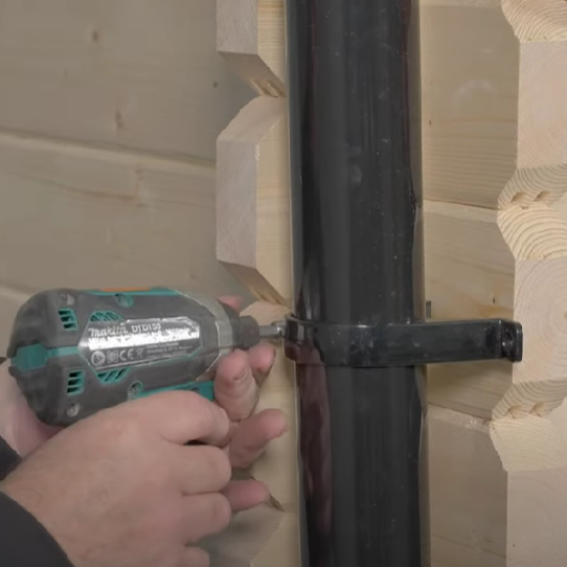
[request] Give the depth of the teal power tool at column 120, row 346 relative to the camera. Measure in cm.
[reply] Around 87.9 centimetres.
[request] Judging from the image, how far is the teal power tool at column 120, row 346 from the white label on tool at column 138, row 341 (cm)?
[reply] Around 1.0 centimetres.
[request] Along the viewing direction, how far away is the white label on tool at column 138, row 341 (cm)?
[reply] Around 88.3 centimetres.
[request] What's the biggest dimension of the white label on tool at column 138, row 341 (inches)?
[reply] Around 2.4 inches.
